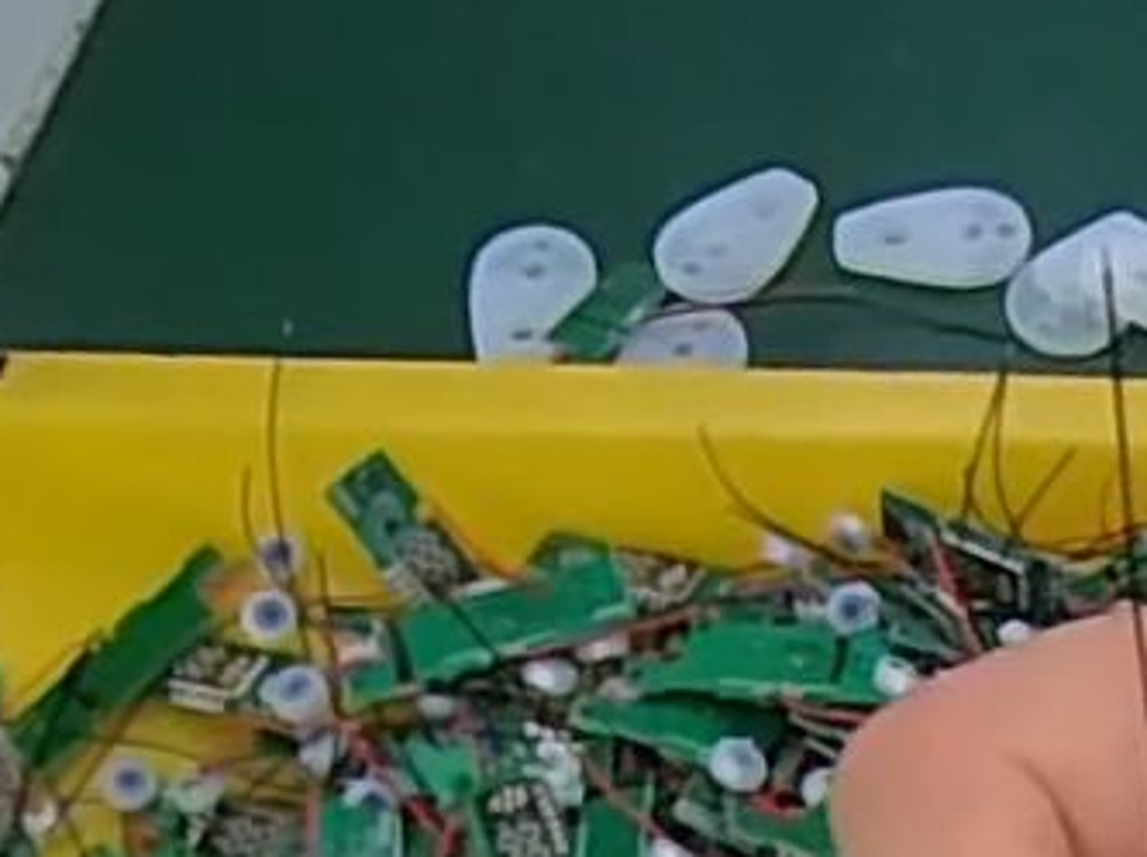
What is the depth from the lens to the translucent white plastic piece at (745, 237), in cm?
39.3
